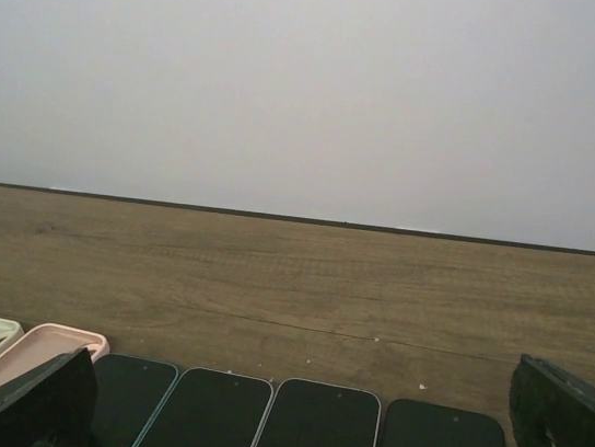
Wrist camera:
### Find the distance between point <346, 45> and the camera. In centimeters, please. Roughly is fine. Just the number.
44

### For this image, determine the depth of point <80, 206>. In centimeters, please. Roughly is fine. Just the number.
58

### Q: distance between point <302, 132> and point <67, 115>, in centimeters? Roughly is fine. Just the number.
34

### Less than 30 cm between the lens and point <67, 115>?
nope

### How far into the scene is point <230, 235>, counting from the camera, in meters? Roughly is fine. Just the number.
0.50

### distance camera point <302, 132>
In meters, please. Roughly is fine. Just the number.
0.50

